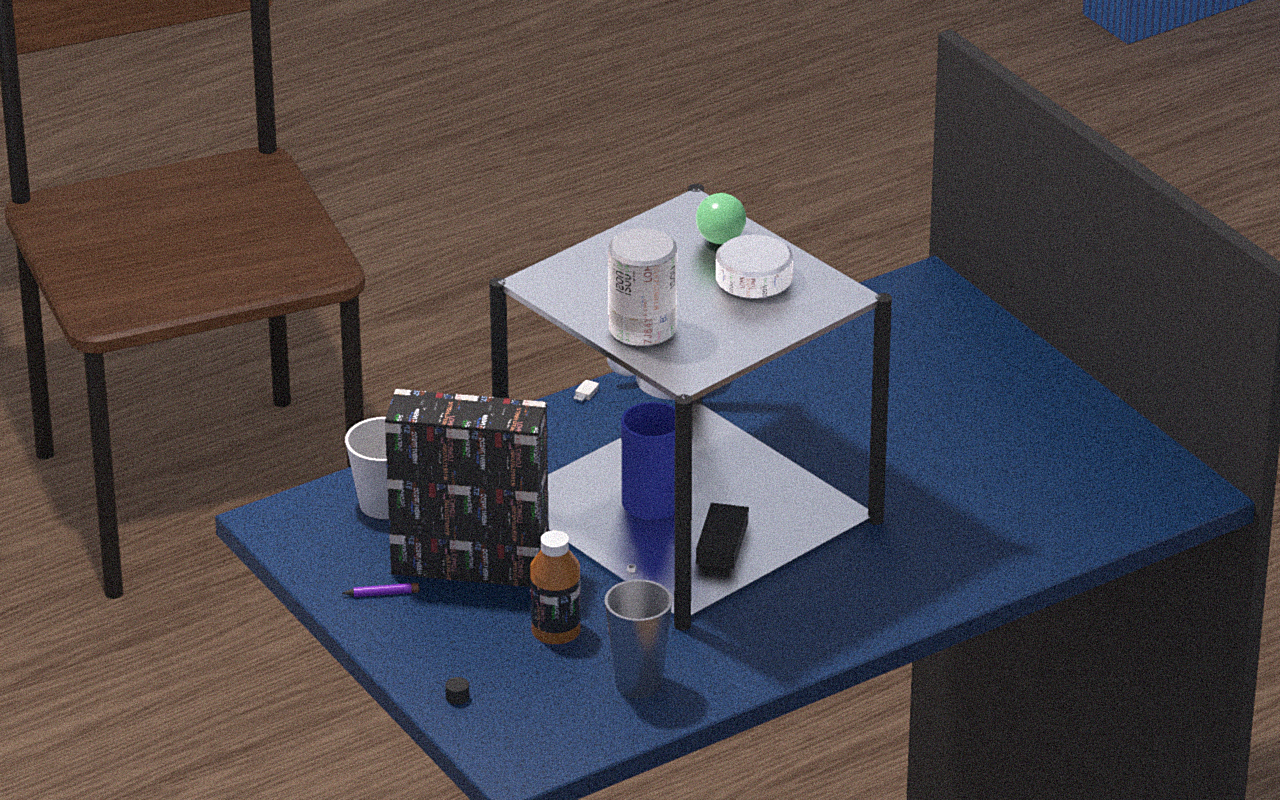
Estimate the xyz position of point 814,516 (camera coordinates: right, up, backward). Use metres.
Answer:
(0.198, -0.132, -5.069)

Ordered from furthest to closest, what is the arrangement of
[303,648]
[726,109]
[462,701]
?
[726,109], [303,648], [462,701]

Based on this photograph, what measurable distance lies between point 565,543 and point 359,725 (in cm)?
150.8

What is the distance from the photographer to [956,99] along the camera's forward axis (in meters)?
5.381

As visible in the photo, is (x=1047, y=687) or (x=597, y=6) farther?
(x=597, y=6)

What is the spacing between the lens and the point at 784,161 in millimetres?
7527

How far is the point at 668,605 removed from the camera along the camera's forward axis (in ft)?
15.610

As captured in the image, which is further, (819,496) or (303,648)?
(303,648)

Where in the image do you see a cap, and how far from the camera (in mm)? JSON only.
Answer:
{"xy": [457, 690], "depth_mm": 4792}

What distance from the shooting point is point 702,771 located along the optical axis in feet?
20.315

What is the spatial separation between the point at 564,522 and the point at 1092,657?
2.660 ft

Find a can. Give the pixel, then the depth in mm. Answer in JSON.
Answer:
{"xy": [754, 266], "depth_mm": 4893}

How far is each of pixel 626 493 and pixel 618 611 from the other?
11.40 inches

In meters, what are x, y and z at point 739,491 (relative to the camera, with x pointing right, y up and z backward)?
(0.114, -0.105, -5.109)

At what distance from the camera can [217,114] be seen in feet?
25.122

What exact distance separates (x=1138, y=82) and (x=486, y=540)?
306.4cm

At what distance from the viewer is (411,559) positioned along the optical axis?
4977 millimetres

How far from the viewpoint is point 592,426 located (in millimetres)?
5232

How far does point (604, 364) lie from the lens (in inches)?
276.52
